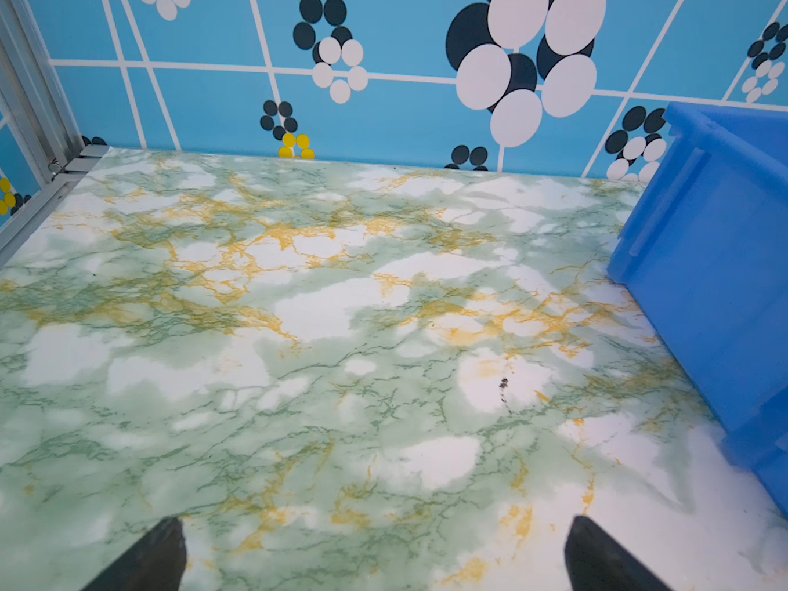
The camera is 18.1 cm above the work surface.
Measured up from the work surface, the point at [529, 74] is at 7.4 cm.
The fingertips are 7.9 cm off the work surface.
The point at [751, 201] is 9.4 cm above the work surface.
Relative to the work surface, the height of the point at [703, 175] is 9.0 cm.
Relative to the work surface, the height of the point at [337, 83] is 5.3 cm.
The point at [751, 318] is 5.3 cm above the work surface.
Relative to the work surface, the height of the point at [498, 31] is 10.6 cm.
